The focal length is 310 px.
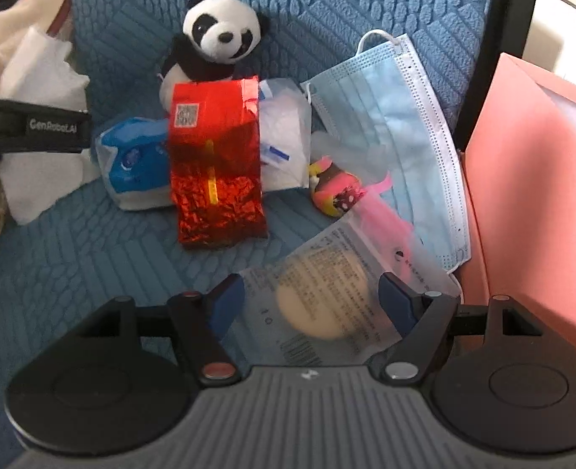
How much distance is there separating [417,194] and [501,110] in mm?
88

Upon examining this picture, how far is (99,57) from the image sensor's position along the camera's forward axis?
0.209 metres

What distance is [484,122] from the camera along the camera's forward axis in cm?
15.9

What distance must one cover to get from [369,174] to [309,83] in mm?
81

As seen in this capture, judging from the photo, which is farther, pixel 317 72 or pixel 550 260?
pixel 317 72

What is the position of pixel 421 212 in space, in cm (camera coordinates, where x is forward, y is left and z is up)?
(20.8, -9.5, 1.4)

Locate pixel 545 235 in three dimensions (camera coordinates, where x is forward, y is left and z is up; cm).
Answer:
(9.4, -10.3, -0.3)

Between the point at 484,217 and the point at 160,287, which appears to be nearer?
the point at 484,217

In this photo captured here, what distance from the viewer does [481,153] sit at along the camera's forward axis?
163 mm

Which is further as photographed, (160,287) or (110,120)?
(110,120)

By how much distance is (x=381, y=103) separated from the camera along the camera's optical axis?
0.194 m

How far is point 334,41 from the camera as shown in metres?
0.175

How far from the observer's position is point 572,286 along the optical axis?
0.074 m

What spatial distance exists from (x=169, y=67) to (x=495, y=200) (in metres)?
0.231

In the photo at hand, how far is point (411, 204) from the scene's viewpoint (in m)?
0.215

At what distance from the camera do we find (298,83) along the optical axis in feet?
0.679

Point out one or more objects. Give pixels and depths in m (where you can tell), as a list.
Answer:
- panda plush [217, 42]: 0.168 m
- clear packet [327, 303]

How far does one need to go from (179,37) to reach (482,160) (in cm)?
21.8
